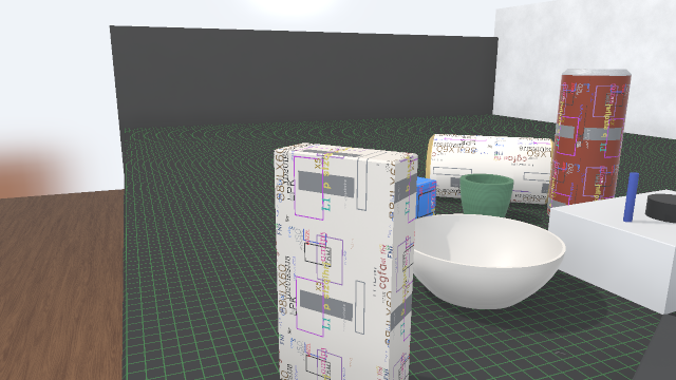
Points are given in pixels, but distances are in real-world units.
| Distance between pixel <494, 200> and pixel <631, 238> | 14.8 cm |
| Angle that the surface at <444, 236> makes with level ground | 61° |
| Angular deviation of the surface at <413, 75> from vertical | 0° |
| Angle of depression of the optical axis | 14° |
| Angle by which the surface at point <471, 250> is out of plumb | 39° |
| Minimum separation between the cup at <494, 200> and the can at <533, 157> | 1.4 cm |
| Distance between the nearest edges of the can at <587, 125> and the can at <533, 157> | 0.5 cm |
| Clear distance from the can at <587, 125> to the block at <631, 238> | 3.6 cm |
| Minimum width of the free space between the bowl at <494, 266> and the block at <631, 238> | 2.4 cm |
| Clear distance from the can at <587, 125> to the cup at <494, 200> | 3.4 cm |
